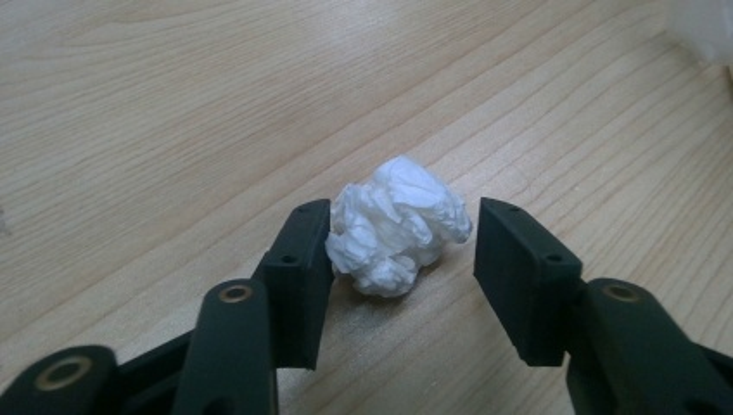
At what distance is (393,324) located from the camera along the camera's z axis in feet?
0.356

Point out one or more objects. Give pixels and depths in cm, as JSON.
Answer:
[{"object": "white paper ball", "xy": [396, 225], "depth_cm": 8.7}]

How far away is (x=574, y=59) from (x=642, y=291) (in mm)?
119

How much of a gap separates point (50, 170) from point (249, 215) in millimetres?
73

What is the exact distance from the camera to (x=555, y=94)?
0.143 m

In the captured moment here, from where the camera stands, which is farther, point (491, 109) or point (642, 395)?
point (491, 109)

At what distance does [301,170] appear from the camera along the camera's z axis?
0.129m

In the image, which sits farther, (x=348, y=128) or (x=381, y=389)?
(x=348, y=128)

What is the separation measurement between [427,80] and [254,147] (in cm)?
7.1

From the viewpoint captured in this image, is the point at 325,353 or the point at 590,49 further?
the point at 590,49

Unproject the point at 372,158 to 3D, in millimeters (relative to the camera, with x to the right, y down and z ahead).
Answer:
(2, -17, 131)

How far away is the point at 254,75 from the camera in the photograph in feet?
0.479

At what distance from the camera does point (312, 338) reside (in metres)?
0.075

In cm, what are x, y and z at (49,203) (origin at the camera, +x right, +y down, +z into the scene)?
(-10.5, -0.2, 12.3)

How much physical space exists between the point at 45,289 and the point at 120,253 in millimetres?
22

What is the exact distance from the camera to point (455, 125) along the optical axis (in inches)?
5.39

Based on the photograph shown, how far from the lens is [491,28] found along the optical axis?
0.157m

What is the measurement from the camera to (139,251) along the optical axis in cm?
11.7
